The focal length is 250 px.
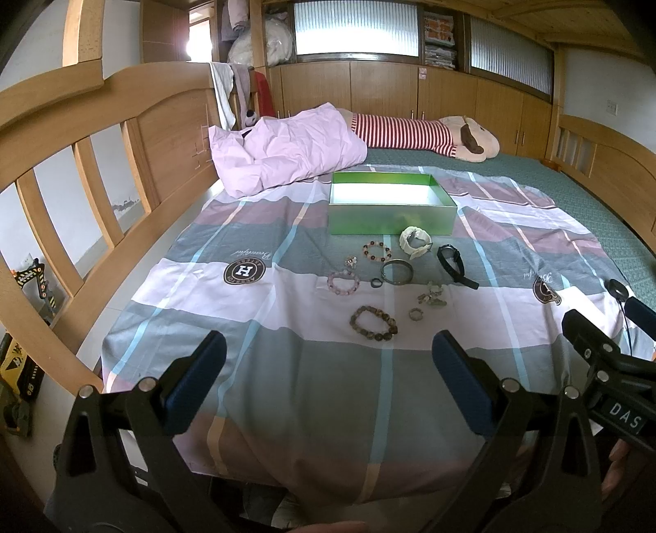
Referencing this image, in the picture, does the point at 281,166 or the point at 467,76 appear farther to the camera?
the point at 467,76

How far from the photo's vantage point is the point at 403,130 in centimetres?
107.0

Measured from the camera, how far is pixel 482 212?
0.60 m

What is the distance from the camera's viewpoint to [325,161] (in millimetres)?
785

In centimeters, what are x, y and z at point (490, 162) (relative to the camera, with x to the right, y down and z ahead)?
(81.2, -48.5, 100.1)

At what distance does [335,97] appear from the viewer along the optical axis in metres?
1.19

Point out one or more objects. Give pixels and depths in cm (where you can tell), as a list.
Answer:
- pink bead bracelet (343, 283)
- striped plush toy (427, 137): 105.8 cm
- black watch (451, 263): 44.2 cm
- white watch (415, 240): 50.6 cm
- pink duvet (287, 148): 74.7 cm
- brown bead bracelet (373, 323)

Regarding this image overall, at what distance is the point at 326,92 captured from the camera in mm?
1174

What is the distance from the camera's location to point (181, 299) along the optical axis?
39.3cm

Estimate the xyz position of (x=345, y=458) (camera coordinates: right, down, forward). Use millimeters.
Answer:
(18, 209, 204)

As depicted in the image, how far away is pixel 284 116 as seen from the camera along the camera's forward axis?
4.153ft

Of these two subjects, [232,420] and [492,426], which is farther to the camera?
[232,420]

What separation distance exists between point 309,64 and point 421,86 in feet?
2.07

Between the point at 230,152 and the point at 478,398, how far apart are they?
2.675 ft

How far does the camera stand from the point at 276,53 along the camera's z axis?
40.01 inches

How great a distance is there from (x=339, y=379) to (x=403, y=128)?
1.17 metres

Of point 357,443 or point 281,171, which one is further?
point 281,171

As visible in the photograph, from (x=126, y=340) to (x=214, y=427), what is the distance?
0.764 ft
